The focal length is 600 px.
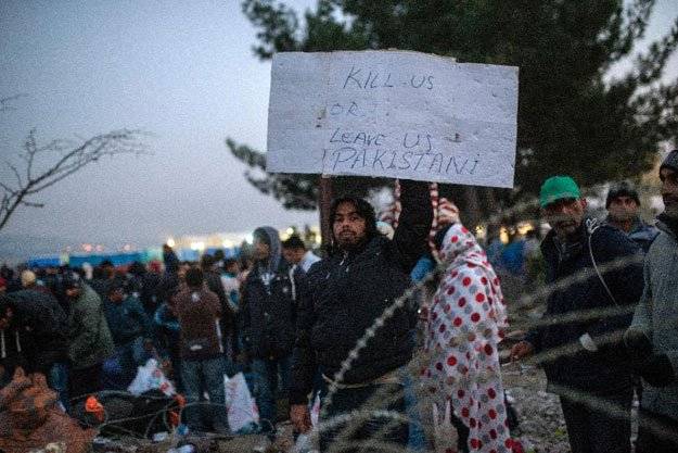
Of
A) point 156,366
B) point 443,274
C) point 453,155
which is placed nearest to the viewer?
point 453,155

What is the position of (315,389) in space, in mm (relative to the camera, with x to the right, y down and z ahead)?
(-197, 1342, 4969)

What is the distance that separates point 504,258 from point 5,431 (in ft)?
37.5

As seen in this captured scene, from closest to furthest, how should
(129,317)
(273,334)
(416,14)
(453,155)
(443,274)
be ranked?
(453,155), (443,274), (273,334), (129,317), (416,14)

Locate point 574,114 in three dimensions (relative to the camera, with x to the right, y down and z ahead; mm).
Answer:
(5514, -2617, 14109)

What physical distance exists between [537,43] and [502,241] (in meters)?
5.11

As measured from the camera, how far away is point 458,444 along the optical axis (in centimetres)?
434

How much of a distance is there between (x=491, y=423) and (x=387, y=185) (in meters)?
11.6

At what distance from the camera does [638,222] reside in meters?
4.43

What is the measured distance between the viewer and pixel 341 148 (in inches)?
105

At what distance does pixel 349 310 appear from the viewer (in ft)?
8.84

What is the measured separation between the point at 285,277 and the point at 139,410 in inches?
80.0

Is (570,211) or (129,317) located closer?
(570,211)

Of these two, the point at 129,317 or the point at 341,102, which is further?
the point at 129,317

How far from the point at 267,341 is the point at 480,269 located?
2.30 metres

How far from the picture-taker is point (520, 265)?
542 inches

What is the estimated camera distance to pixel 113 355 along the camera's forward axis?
750 centimetres

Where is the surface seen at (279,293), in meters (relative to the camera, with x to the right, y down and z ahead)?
(-0.53, 0.60, 5.37)

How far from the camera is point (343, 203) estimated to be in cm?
293

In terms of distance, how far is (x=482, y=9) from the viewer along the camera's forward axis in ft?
39.4

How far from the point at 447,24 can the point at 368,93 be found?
11432 millimetres

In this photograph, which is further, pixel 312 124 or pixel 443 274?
pixel 443 274

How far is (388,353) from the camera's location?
2.64 metres
